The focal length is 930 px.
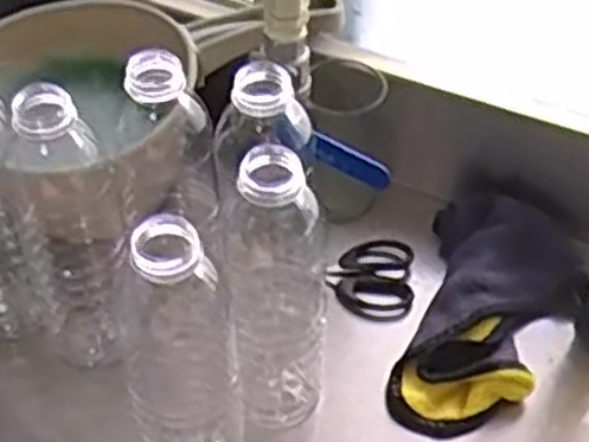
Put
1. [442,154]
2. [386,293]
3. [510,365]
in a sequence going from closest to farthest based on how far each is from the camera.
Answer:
[510,365] → [386,293] → [442,154]

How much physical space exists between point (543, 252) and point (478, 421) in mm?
129

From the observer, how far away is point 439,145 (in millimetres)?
821

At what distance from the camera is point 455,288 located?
638 millimetres

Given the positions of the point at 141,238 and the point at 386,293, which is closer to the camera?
the point at 141,238

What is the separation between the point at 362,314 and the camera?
2.164ft

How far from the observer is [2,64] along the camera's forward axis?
70.2 cm

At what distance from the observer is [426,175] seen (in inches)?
32.55

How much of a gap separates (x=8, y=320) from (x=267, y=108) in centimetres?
24.8

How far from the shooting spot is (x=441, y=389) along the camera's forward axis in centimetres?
59.4

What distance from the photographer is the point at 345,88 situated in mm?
689

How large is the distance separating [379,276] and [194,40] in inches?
8.37

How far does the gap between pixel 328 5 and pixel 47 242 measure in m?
0.273

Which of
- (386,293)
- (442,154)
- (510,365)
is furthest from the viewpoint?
(442,154)

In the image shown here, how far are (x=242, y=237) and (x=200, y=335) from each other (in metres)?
0.101

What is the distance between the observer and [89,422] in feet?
1.907

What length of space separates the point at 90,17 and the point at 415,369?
0.371 m

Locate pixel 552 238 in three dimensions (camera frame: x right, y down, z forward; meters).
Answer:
(0.182, 0.013, 0.653)

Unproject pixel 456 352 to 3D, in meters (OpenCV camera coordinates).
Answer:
(0.107, 0.086, 0.609)

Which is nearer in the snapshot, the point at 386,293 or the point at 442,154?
the point at 386,293

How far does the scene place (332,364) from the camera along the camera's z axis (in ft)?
2.079

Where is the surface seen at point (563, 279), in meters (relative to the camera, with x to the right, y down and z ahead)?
(0.186, 0.040, 0.643)
